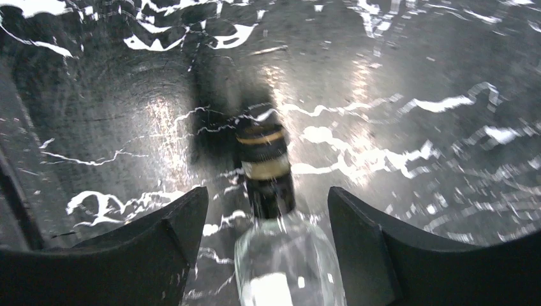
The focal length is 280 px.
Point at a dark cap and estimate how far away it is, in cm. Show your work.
Location: (261, 138)
Opposite edges: (238, 147), (284, 139)
Size in pixels = √((284 - 238)² + (147 - 139)²) = 47 px
Actual size ≈ 2.6 cm
Distance = focal length · actual size / size in pixels = 280 · 2.6 / 47 = 15.5 cm
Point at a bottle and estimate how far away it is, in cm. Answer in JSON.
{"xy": [286, 261], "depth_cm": 22.7}
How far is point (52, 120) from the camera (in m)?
0.17
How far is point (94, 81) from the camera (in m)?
0.17
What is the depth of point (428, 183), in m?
0.23
